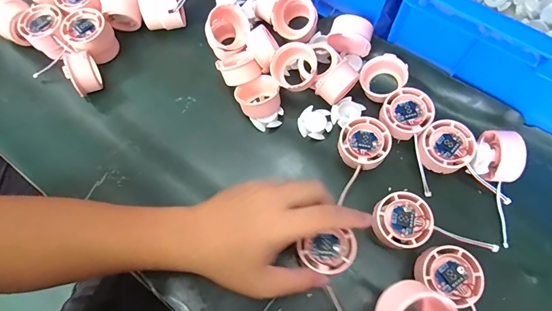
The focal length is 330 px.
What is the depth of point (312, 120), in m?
0.395
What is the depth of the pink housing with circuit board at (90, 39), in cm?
42.9
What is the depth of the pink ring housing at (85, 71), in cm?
41.3
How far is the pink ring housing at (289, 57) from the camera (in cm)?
39.1
